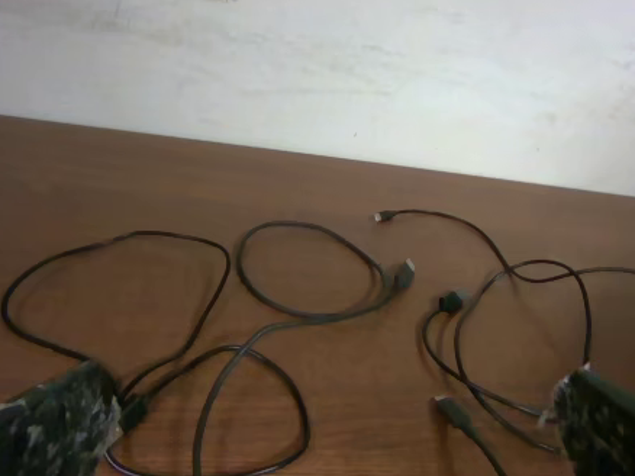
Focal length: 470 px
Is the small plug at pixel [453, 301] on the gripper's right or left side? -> Right
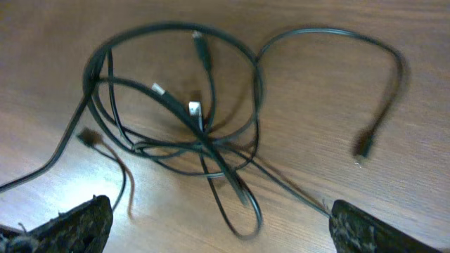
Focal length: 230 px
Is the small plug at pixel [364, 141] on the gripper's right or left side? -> Right
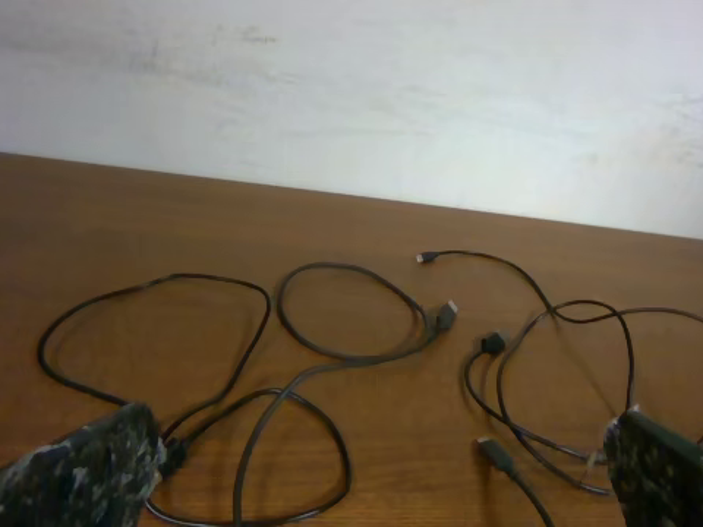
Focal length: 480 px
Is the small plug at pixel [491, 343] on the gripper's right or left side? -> Right
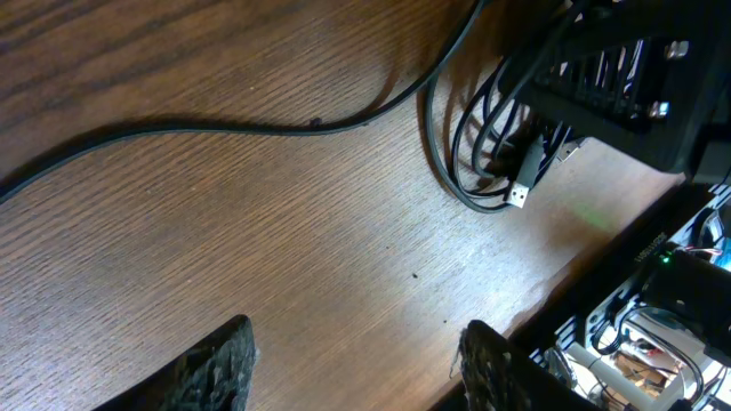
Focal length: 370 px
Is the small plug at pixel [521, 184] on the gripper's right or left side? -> Right
